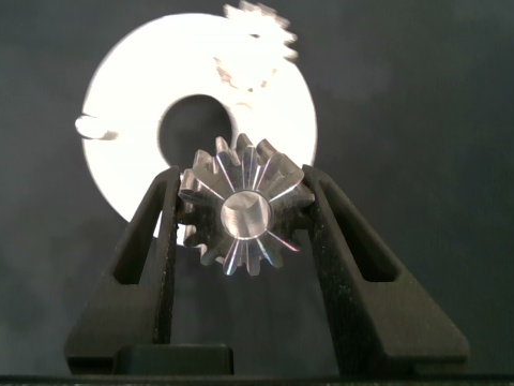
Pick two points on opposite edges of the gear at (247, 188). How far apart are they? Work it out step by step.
Actual size ≈ 4.3 cm
Edge pixels: (222, 264), (264, 140)
Size in the image = sqrt((264 - 222)^2 + (264 - 140)^2) = 131 px
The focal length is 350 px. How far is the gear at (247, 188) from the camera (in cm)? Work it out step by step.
Distance = focal length * actual size / size in the image = 350 * 4.3 / 131 = 11.5 cm
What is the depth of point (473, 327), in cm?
21.8
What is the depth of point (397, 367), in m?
0.062
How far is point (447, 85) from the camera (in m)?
0.197
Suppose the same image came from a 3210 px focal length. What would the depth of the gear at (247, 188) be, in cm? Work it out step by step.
Distance = focal length * actual size / size in the image = 3210 * 4.3 / 131 = 105.4 cm
